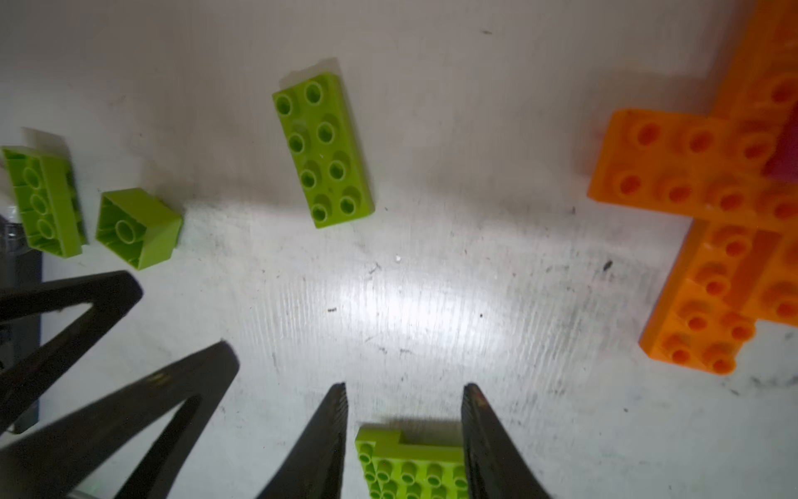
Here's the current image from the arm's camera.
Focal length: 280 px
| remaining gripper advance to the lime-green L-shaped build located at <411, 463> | 1.5 inches. |
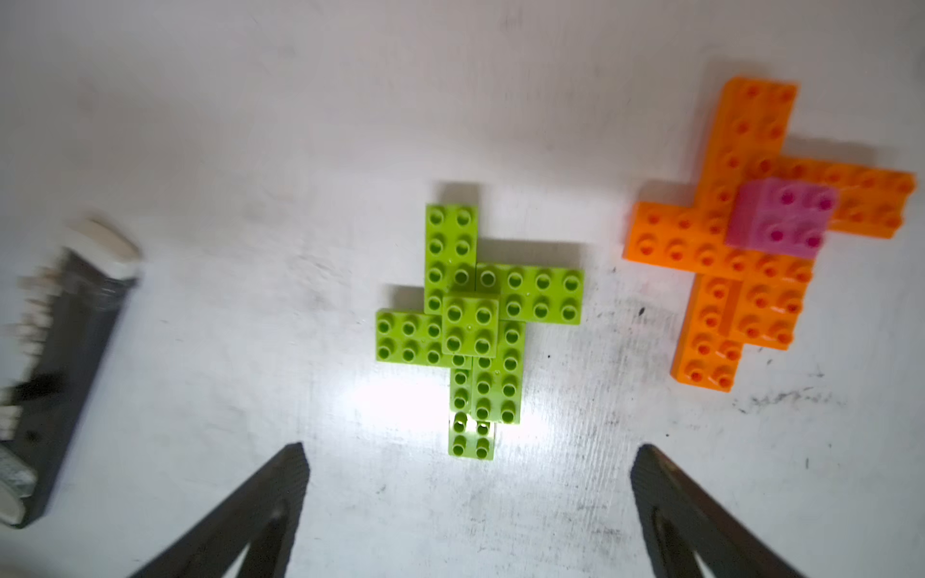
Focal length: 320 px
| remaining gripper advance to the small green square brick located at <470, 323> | 3.5 inches. |
